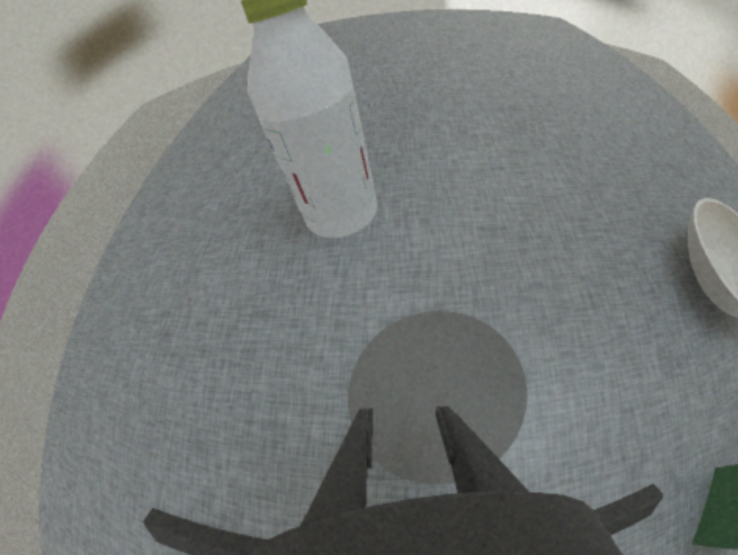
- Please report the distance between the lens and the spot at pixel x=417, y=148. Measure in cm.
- 25.5 centimeters.
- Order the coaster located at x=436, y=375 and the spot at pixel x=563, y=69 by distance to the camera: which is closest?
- The coaster located at x=436, y=375.
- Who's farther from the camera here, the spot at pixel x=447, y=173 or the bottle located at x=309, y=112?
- The spot at pixel x=447, y=173.
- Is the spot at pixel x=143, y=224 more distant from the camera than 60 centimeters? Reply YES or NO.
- NO.
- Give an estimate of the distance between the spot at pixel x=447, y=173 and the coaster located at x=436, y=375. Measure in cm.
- 15.7 centimeters.
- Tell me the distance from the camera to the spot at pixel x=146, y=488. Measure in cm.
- 13.5 centimeters.
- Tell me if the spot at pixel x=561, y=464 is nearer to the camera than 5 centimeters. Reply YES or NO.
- NO.
